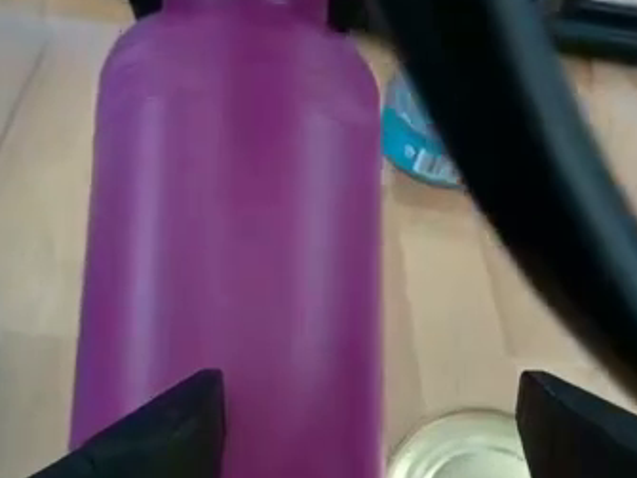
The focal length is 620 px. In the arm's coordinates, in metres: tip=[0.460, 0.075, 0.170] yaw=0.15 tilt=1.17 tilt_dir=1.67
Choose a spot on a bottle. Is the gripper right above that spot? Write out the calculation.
Bottle: pixel (229, 227)
Going straight down, the gripper lands at: (351, 447)
Gap right in the image: about -0.028 m
Gap up in the image: about 0.031 m
Image right, in the arm's axes = (cos(yaw), sin(yaw)) = (cos(0.15), sin(0.15)) = (0.989, 0.149)
Image up, in the arm's axes = (-sin(yaw), cos(yaw)) = (-0.149, 0.989)
Move = gap right * image right + gap up * image up = -0.028 * (0.989, 0.149) + 0.031 * (-0.149, 0.989) = (-0.032, 0.026) m
Target = tip + move = (0.460, 0.075) + (-0.032, 0.026) = (0.428, 0.101) m
Distance to move = sqrt((-0.032)^2 + 0.026^2) = 0.041 m
Lined up (within 0.02 m)? 0.041 >= 0.02, so no
